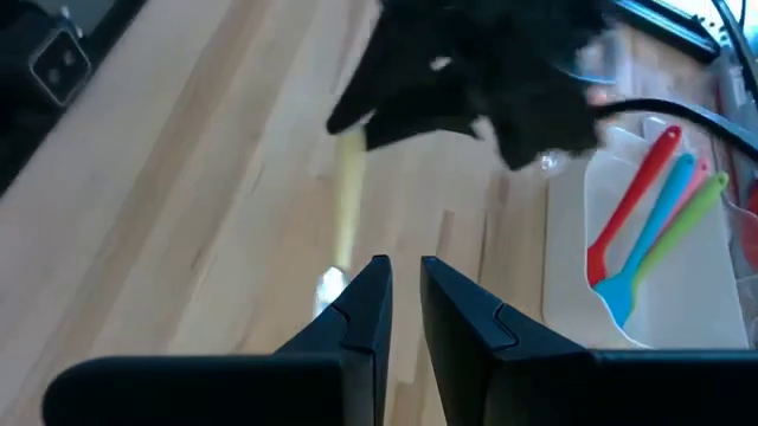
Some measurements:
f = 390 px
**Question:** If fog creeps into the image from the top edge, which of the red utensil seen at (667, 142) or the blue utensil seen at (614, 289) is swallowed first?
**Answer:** the red utensil

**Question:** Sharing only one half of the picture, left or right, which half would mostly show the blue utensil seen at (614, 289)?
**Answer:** right

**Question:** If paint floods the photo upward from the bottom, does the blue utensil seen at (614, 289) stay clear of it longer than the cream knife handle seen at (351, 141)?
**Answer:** no

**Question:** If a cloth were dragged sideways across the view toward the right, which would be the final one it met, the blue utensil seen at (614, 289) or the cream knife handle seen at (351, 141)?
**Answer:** the blue utensil

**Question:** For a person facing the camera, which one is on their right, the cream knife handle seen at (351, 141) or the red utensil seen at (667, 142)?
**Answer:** the cream knife handle

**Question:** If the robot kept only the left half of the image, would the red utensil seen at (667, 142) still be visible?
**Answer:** no

